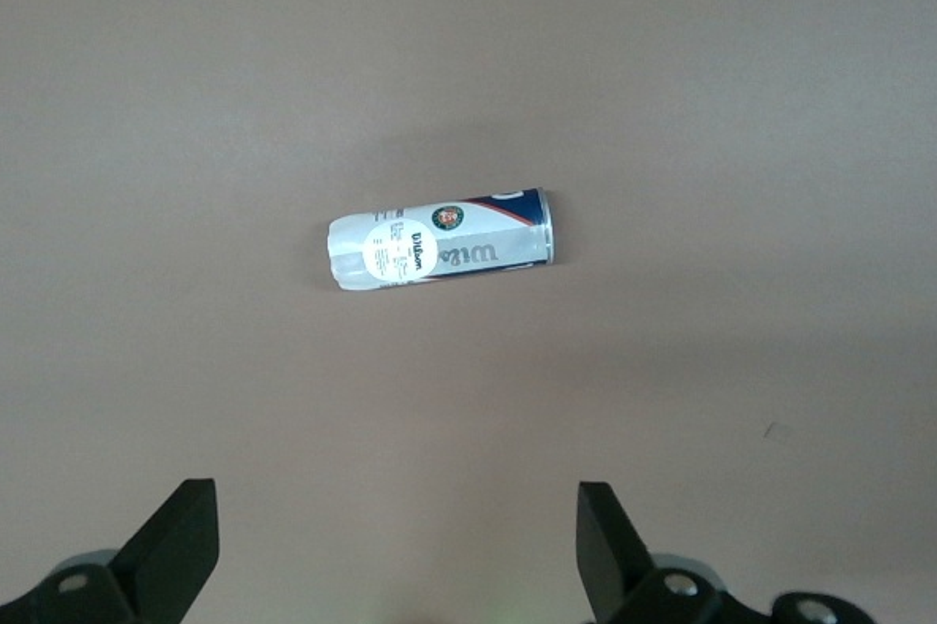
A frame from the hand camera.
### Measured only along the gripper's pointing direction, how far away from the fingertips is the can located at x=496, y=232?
0.411 meters.

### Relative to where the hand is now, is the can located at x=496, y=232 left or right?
Right.

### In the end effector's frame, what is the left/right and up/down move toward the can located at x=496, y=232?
Right 0.066 meters and up 0.076 meters.

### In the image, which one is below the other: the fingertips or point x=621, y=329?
The fingertips.

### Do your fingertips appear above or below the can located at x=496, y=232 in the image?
Below.

